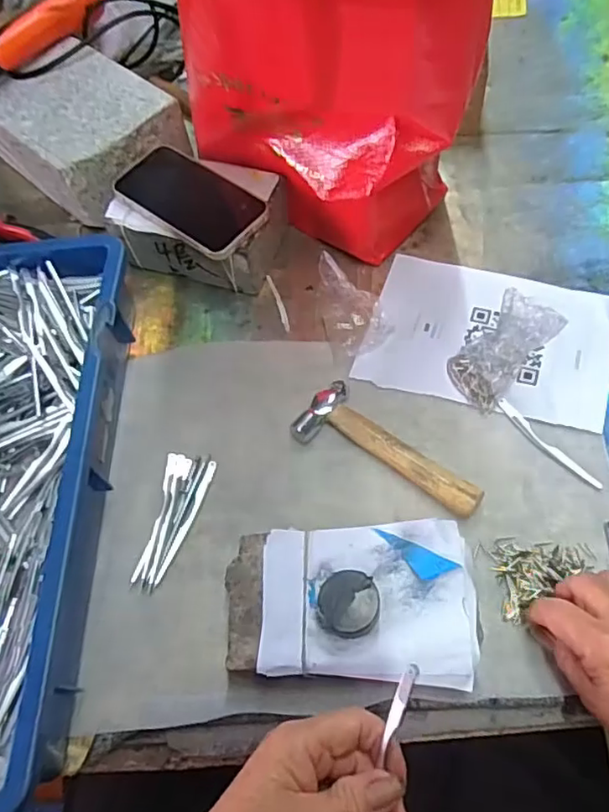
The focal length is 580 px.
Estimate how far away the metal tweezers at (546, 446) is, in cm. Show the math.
Edges: (497, 402), (598, 490)
Real span across the line of sight ≈ 10.8 cm
Span in pixels = √((598 − 497)² + (490 − 402)²) = 134 px
Depth = focal length × real span ÷ span in pixels = 580 × 10.8 ÷ 134 = 46.7 cm
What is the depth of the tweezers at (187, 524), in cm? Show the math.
Edges: (214, 460), (153, 589)
Real span across the line of sight ≈ 11.3 cm
Span in pixels = √((214 − 153)² + (589 − 460)²) = 143 px
Depth = focal length × real span ÷ span in pixels = 580 × 11.3 ÷ 143 = 45.8 cm
